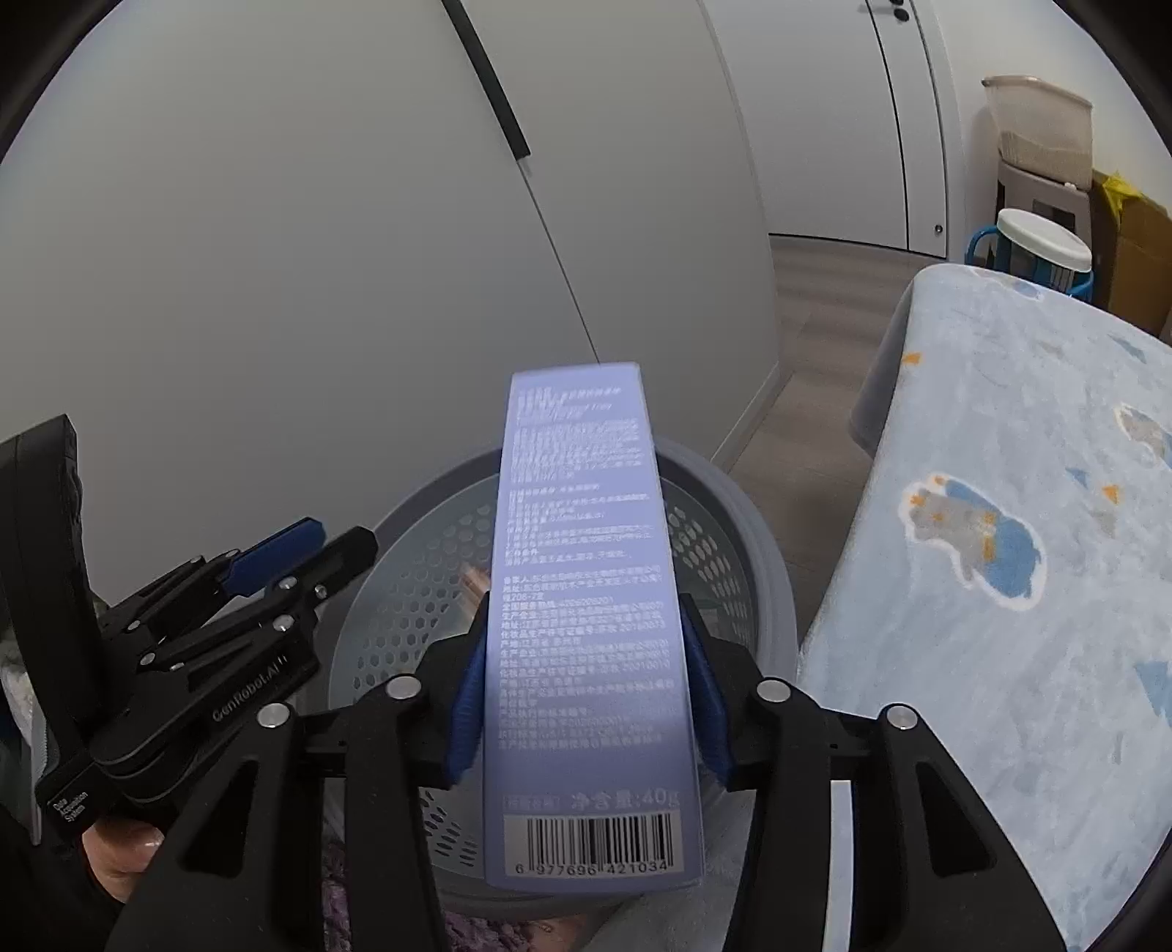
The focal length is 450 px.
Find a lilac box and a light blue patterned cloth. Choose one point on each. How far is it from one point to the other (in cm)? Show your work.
Lilac box: pixel (592, 798), depth ≈ 7.1 cm
Light blue patterned cloth: pixel (954, 589), depth ≈ 14.5 cm
Offset in the image plane ≈ 16.0 cm
Depth offset = 14.5 - 7.1 = 7.4 cm
Straight-line distance = √(offset in the image plane² + depth offset²) = √(16.0² + 7.4²) = 17.6 cm
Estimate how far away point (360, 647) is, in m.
0.255
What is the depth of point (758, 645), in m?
0.148
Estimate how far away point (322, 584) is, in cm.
14.0
